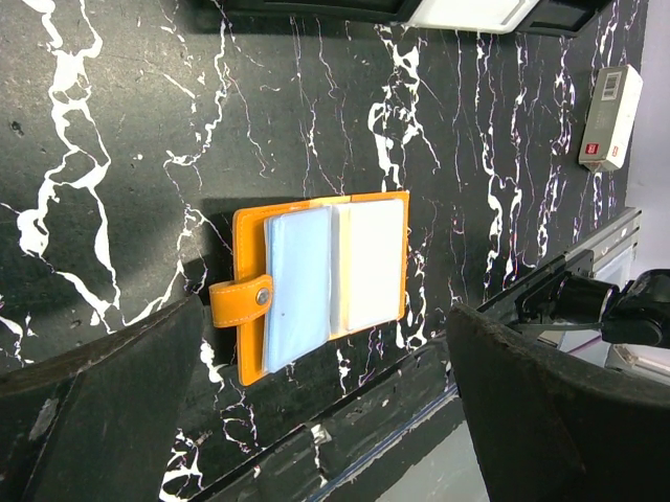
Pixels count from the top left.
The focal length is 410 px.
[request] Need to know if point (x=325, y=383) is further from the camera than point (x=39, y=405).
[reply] yes
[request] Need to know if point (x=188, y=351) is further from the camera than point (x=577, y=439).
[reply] yes
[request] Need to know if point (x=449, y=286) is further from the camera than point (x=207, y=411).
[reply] yes
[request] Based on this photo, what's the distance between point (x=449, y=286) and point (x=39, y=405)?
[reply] approximately 0.358 m
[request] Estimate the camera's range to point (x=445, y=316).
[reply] approximately 0.390 m
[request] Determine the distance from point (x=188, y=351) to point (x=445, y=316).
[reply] approximately 0.302 m
